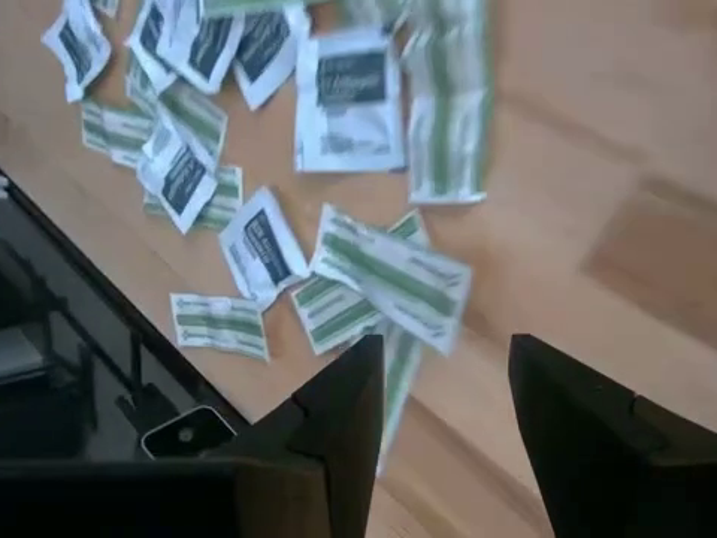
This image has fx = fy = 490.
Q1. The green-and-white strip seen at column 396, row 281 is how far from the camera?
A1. ~8in

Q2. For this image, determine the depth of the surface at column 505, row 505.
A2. ~8in

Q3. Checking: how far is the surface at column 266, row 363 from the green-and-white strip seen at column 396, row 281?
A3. ~4in

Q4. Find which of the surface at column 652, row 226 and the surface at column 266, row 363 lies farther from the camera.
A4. the surface at column 266, row 363

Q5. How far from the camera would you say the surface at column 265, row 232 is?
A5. ~10in

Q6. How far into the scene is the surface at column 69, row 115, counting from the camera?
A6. ~14in

